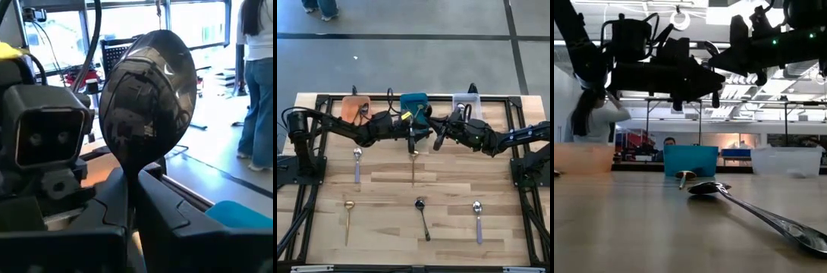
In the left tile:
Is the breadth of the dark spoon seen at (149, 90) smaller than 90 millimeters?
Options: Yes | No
Yes

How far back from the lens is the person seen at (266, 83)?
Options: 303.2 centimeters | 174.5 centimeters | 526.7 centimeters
174.5 centimeters

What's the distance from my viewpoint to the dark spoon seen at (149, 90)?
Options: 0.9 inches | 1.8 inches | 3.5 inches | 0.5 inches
3.5 inches

